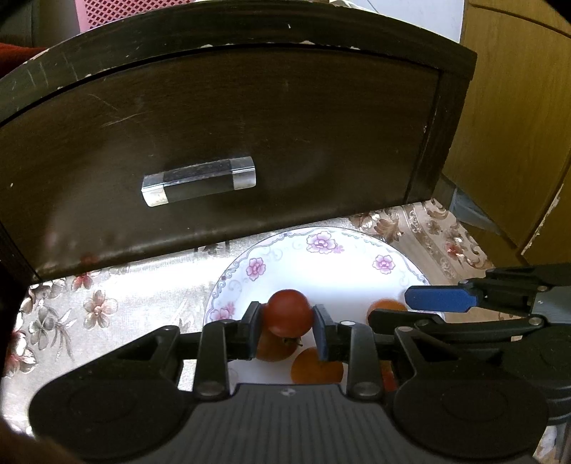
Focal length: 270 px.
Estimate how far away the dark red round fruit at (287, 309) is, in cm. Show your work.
Real span: about 2.6 cm
Opposite edges: (287, 289), (287, 337)
Span in pixels = 337 - 289 = 48 px
Distance = focal length * real span / span in pixels = 270 * 2.6 / 48 = 14.6 cm
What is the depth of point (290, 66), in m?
0.16
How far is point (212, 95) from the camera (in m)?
0.16
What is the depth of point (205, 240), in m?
0.25
